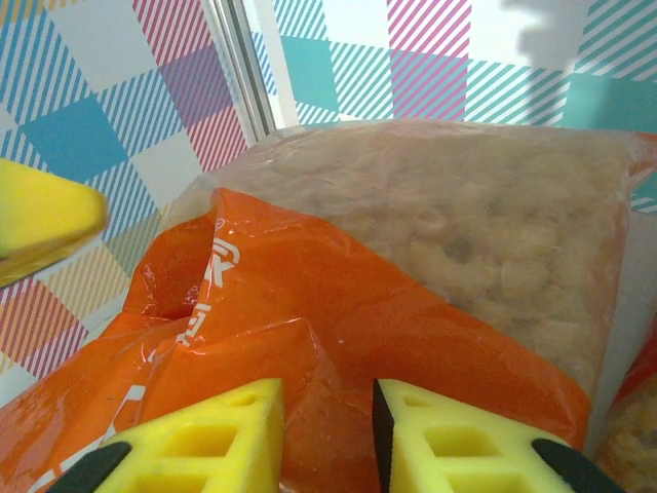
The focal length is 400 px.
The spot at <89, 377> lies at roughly 114 mm from the camera.
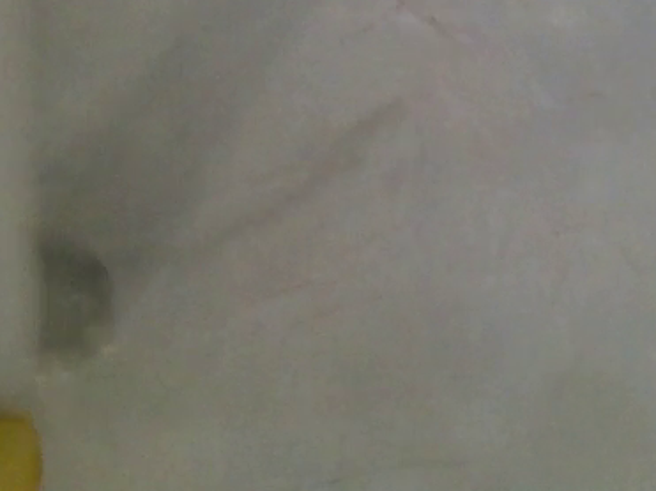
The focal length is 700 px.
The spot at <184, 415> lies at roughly 117 mm from the camera.
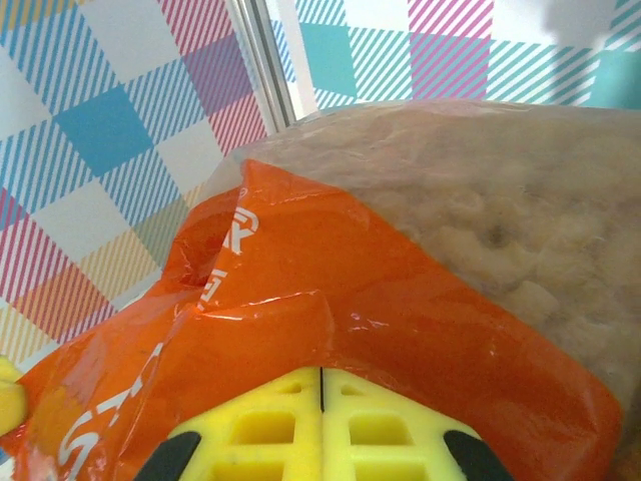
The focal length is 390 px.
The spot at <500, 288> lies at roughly 94 mm from the camera.
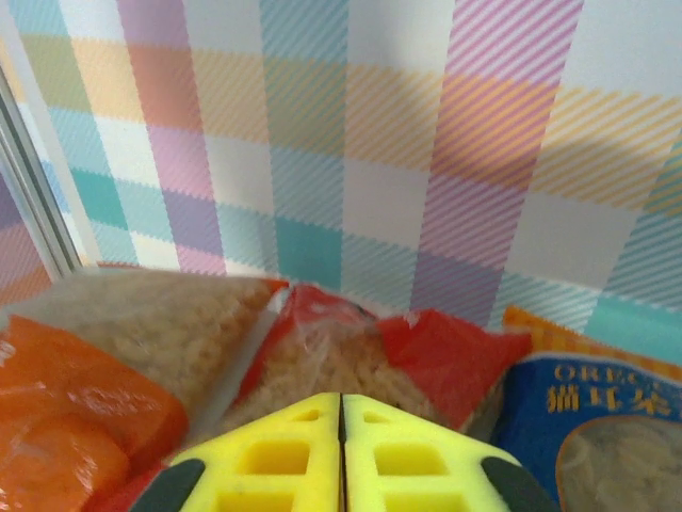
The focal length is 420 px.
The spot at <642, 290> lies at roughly 369 mm from the camera.
